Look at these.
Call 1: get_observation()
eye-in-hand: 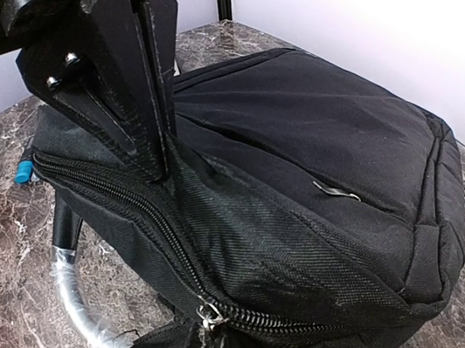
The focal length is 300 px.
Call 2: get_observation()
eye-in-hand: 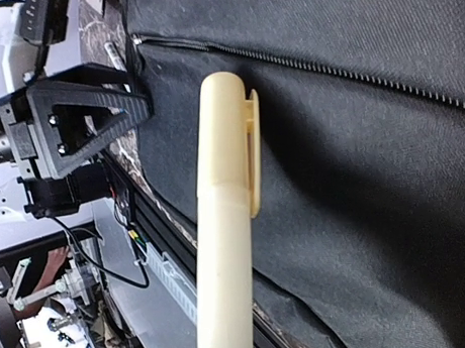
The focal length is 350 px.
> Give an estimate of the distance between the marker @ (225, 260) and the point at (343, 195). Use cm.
3.8
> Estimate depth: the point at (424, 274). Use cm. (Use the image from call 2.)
7.9
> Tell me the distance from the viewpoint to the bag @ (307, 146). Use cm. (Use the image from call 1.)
24.6
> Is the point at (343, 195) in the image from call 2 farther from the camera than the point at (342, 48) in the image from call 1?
No
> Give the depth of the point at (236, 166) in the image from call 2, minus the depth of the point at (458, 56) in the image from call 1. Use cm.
-27.0
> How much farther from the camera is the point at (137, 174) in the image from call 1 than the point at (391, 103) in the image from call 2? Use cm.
5.1
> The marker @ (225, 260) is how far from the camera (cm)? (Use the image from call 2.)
8.5
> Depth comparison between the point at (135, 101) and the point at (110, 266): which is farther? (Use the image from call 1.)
point at (110, 266)
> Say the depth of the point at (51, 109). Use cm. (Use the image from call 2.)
19.8
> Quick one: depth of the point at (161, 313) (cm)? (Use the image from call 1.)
25.5
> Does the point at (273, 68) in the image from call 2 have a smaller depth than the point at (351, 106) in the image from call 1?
Yes
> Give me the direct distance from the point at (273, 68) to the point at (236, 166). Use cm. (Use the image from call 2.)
3.3
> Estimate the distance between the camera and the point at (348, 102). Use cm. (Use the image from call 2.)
8.3
